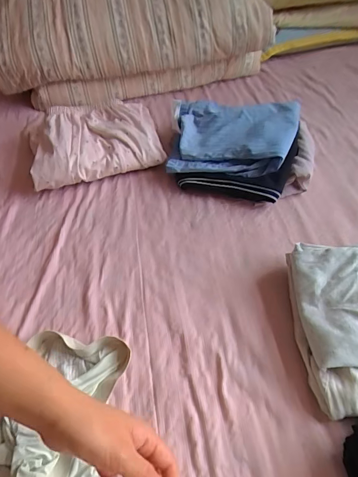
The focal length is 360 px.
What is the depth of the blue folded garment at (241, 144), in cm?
76.2
